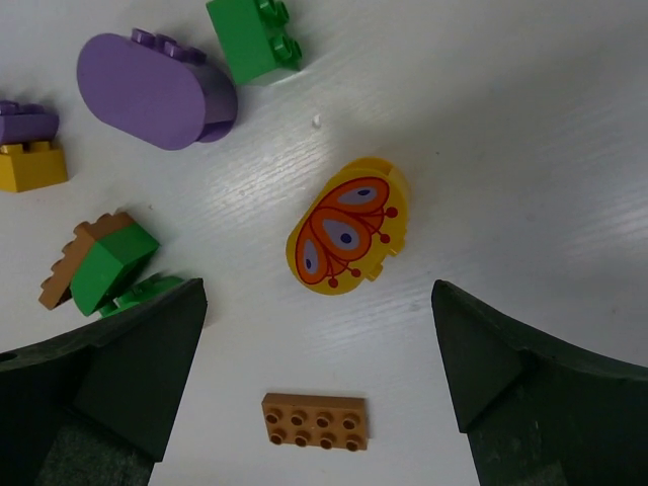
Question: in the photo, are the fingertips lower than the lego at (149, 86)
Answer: Yes.

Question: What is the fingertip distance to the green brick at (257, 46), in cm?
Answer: 9.7 centimetres.

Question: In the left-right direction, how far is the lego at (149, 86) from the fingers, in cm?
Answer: 7.3 centimetres to the left.

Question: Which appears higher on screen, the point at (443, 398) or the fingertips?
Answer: The fingertips.

